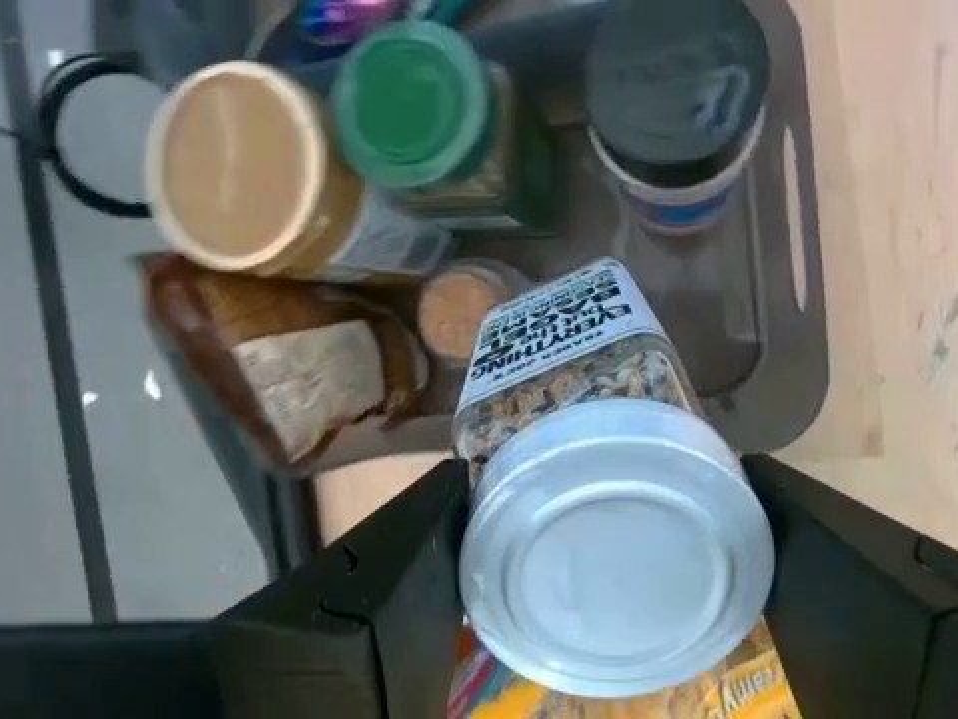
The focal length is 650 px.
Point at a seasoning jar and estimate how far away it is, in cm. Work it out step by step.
Position in the image: (444, 136)
Endpoints: (402, 205), (505, 72)
Apparent span = √((505 - 402)² + (205 - 72)²) = 168 px
Real span ≈ 4.9 cm
Distance = focal length × real span / apparent span = 650 × 4.9 / 168 = 19.0 cm
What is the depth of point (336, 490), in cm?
31.8
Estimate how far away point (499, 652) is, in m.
0.089
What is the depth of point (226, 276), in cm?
20.0
